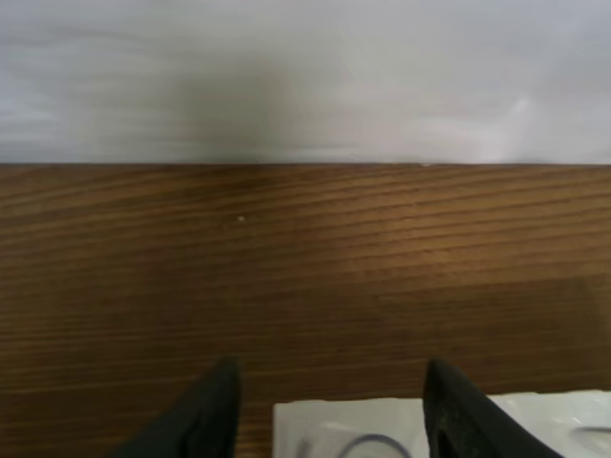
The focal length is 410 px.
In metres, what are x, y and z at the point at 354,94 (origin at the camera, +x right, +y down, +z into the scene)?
(0.025, -0.069, 0.210)

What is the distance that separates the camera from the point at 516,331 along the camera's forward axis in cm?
21.7

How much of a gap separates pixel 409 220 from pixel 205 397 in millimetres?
190

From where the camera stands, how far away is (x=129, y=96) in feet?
0.69

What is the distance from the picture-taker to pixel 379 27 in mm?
174

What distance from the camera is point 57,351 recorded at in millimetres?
208

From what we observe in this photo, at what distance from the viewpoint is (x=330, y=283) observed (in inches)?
8.92

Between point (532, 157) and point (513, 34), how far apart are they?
109 mm

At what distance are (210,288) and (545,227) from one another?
0.668ft

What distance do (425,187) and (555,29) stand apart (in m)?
0.11

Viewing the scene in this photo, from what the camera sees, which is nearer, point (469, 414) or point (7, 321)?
point (469, 414)

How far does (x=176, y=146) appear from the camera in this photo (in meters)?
0.25

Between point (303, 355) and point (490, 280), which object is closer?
point (303, 355)

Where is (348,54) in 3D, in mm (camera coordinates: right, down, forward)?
(20, -80, 187)

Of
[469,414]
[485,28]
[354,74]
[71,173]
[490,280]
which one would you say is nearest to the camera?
[469,414]

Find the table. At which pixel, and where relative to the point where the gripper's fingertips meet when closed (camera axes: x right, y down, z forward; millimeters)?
(489, 317), offset (95, 13, 124)

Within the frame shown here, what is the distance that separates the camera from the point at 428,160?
262 millimetres

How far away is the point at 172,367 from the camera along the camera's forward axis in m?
0.21
